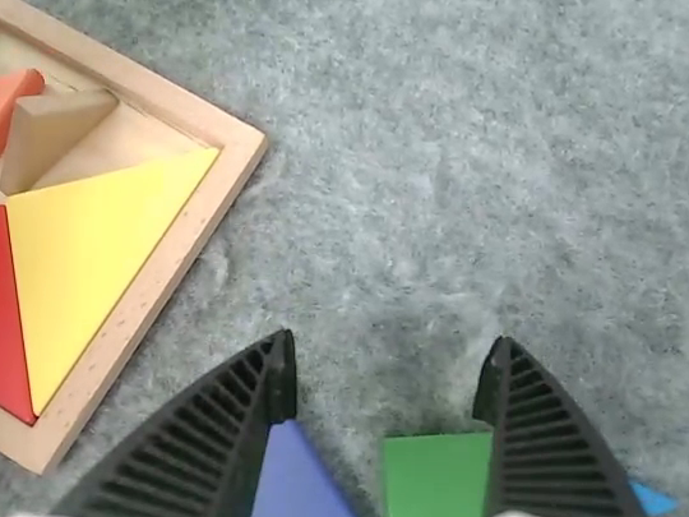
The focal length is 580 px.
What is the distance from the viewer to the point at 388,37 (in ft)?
0.72

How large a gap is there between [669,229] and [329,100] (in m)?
0.13

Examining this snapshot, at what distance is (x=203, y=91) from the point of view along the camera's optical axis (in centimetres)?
21.1

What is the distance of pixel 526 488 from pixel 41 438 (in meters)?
0.15

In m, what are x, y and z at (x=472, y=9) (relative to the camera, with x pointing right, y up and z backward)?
(0.049, 0.095, -0.222)

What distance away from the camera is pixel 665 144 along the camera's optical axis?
21.1cm

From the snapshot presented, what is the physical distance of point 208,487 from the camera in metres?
0.09

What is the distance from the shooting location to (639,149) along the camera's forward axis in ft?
0.69

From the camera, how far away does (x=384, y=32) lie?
8.62 inches

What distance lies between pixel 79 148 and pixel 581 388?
18.9cm

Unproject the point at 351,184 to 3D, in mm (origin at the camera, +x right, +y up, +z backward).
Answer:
(2, 26, -204)

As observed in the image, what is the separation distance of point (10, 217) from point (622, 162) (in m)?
0.21

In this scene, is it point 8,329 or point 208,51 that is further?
point 208,51

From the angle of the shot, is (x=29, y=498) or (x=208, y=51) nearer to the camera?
(x=29, y=498)

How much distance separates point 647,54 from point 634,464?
0.477 ft

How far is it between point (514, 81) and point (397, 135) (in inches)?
1.91

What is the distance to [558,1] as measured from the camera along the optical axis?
8.81 inches

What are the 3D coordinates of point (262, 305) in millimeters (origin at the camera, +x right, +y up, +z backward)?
(-28, -16, -194)

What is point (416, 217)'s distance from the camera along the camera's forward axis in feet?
0.66

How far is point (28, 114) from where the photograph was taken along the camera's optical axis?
17.9 centimetres
